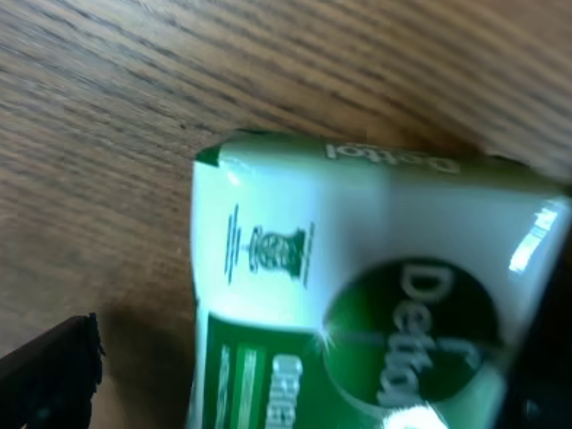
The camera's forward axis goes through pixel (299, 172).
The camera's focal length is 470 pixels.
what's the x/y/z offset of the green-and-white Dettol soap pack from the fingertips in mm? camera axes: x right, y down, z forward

[12, -22, -25]

